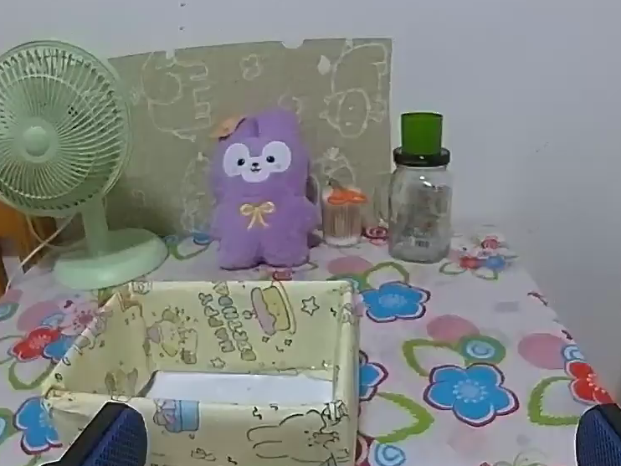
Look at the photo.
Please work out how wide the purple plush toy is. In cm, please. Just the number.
12.5
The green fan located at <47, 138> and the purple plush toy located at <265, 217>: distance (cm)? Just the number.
28.7
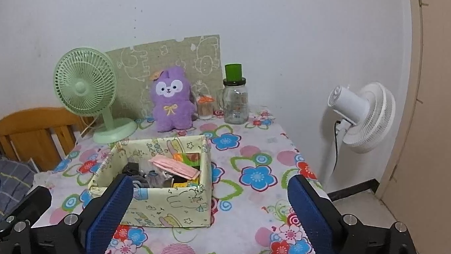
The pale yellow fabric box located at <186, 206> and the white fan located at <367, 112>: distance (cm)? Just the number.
70.1
